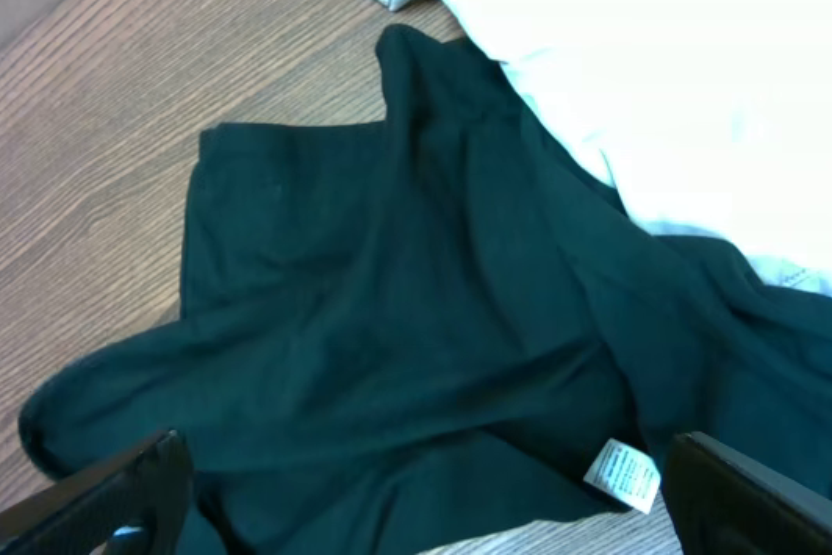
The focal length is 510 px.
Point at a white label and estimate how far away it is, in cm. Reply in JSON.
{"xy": [623, 476], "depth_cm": 25.2}
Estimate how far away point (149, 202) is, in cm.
34.6
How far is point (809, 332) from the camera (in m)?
0.190
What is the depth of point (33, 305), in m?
0.358
